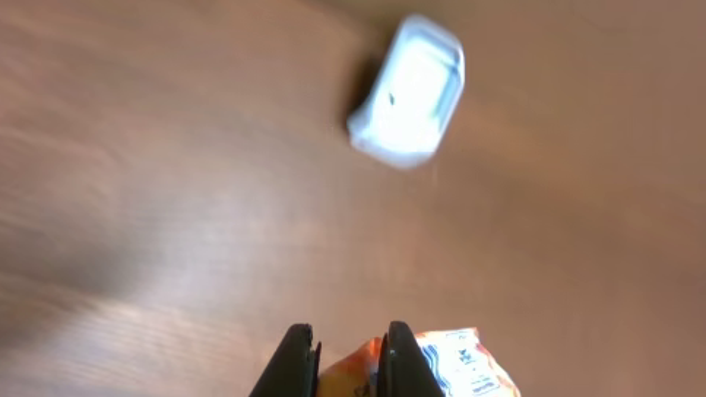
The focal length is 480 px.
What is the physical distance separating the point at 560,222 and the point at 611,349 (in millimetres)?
217

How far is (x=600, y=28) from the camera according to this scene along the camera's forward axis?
49.9 centimetres

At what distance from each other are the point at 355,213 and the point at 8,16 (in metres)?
0.382

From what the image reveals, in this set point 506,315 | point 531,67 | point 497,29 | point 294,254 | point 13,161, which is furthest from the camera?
point 506,315

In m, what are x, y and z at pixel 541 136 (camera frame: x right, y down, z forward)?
(0.286, -0.095, 0.736)

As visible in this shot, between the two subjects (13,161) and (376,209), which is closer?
(13,161)

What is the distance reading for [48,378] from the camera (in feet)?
1.220

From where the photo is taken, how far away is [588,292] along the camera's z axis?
2.453ft

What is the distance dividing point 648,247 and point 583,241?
0.181m

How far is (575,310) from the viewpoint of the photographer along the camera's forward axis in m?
0.726

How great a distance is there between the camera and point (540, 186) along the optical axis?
28.33 inches

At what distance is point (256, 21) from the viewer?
1.662 ft

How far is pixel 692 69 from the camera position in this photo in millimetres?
523

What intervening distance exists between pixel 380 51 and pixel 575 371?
1.744ft

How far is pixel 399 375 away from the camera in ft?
0.240

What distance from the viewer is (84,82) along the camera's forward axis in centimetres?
40.9

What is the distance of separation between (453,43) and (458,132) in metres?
0.144

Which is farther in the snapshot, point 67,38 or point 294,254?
point 294,254

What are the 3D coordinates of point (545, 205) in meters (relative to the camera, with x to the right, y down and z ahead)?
(0.285, 0.009, 0.720)

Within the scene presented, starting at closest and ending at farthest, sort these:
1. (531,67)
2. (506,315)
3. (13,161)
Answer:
(13,161)
(531,67)
(506,315)

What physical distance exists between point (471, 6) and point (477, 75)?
0.132 meters

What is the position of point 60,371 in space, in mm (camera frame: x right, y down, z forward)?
(-240, 142, 377)

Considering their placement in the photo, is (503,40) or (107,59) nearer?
(107,59)
